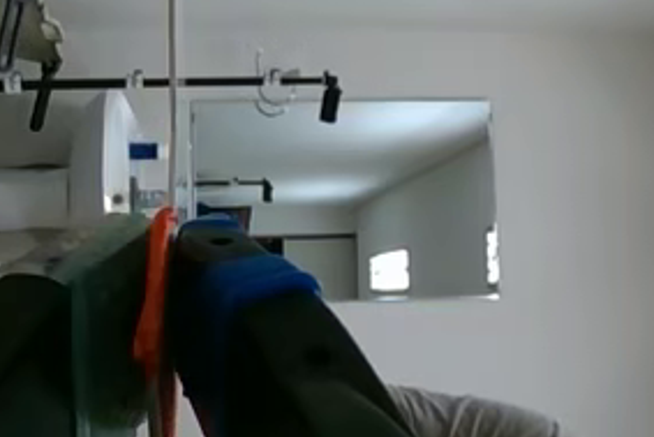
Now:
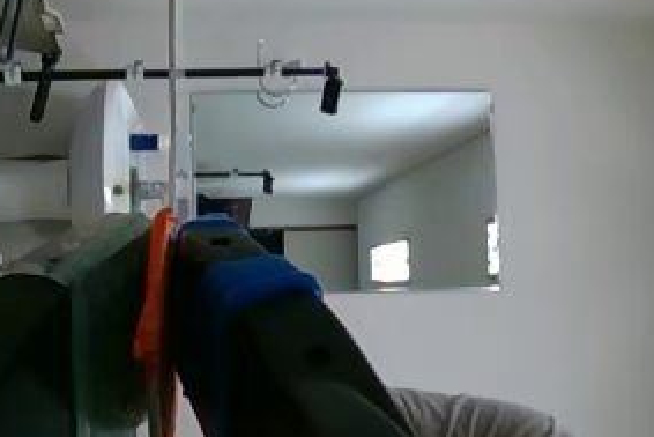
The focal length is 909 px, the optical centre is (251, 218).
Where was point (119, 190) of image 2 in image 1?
[118, 199]
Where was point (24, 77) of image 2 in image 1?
[23, 86]
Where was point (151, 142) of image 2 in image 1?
[150, 151]
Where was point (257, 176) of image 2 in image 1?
[256, 185]
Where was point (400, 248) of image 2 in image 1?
[400, 257]
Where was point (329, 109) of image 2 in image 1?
[328, 118]
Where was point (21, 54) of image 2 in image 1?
[21, 63]
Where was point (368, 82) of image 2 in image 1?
[367, 90]
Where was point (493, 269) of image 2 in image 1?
[492, 278]
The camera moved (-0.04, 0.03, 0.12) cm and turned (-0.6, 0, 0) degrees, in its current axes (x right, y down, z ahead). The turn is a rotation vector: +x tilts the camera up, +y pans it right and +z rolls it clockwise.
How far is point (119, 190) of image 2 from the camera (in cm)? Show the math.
In image 1: (118, 199)
Lens distortion: small
Without the rotation = (118, 199) rotated by (0.6, 0, 0) degrees = (118, 189)
Parallax in x = 118 - 119 = -1 px, too small to triangulate
Depth ≈ 244.4 cm
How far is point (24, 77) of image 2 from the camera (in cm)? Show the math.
In image 1: (23, 86)
Lens distortion: small
Without the rotation = (23, 86) rotated by (0.6, 0, 0) degrees = (23, 76)
Parallax in x = 23 - 24 = -1 px, too small to triangulate
Depth ≈ 190.3 cm
